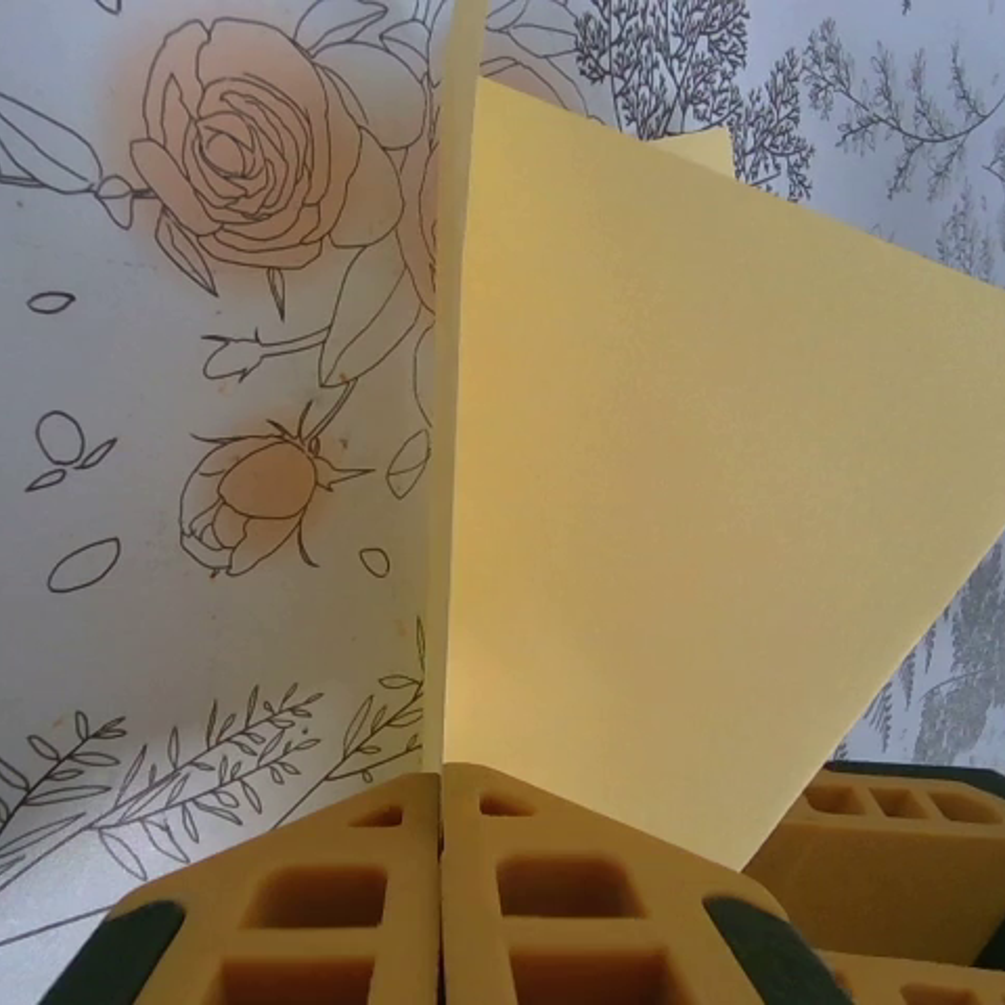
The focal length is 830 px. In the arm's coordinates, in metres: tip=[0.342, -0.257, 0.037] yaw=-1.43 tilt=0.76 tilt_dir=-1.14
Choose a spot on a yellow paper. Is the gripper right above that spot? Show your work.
Yellow paper: at (752, 430)
Where the gripper would land: (308, 724)
Gap right in the picture ≈ 0.053 m
Gap up in the picture ≈ 0.038 m
Picture right, in the arm's axes = (cos(yaw), sin(yaw)) = (cos(-1.43), sin(-1.43)) = (0.140, -0.990)
Picture up, in the arm's axes = (-sin(yaw), cos(yaw)) = (0.990, 0.140)
Move = gap right × picture right + gap up × picture up = 0.053 × (0.140, -0.990) + 0.038 × (0.990, 0.140) = (0.045, -0.047) m
New position = tip + move = (0.342, -0.257) + (0.045, -0.047) = (0.387, -0.304) m
Length of the move = √(0.045² + (-0.047)²) = 0.065 m
Lined up (within 0.02 m)? 0.065 ≥ 0.02, so no
